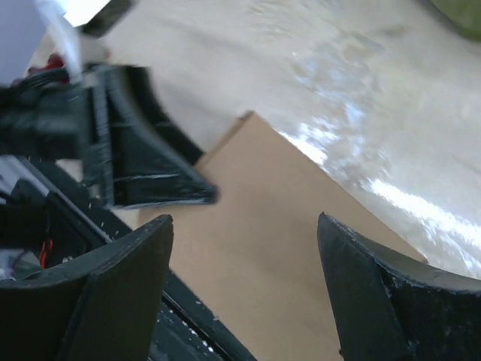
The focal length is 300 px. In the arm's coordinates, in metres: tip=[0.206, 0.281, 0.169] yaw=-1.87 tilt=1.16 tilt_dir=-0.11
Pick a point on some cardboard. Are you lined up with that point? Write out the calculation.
Cardboard: pixel (278, 256)
Going straight down, the gripper lands at: (290, 233)
Gap right in the image ~ -0.010 m
Gap up in the image ~ -0.018 m
Image right, in the arm's axes = (cos(yaw), sin(yaw)) = (cos(-1.87), sin(-1.87)) = (-0.295, -0.956)
Image up, in the arm's axes = (-sin(yaw), cos(yaw)) = (0.956, -0.295)
Move = gap right * image right + gap up * image up = -0.010 * (-0.295, -0.956) + (-0.018) * (0.956, -0.295) = (-0.014, 0.015) m
New position = tip + move = (0.206, 0.281) + (-0.014, 0.015) = (0.192, 0.296) m
Distance to move = sqrt((-0.014)**2 + 0.015**2) = 0.021 m
Lined up (within 0.02 m)? 0.021 >= 0.02, so no
